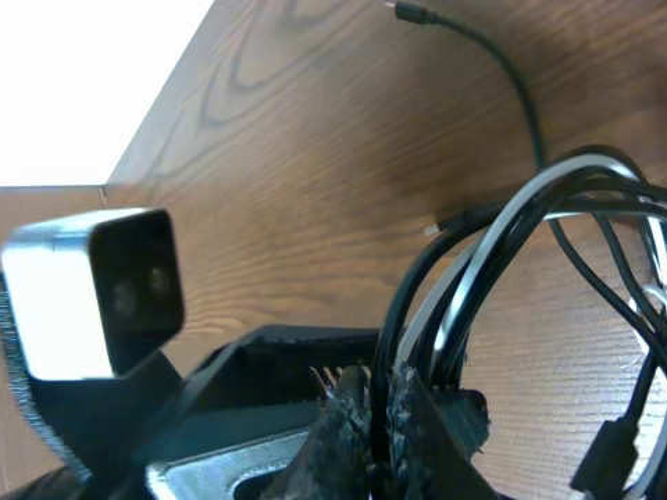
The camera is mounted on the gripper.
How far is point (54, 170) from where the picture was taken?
84.4 centimeters
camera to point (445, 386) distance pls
11.3 centimeters
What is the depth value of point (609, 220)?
20.5 centimeters
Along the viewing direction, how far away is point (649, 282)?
19.3 centimeters
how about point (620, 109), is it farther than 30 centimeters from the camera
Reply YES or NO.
NO
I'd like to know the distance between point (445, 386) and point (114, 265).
9.2 centimeters
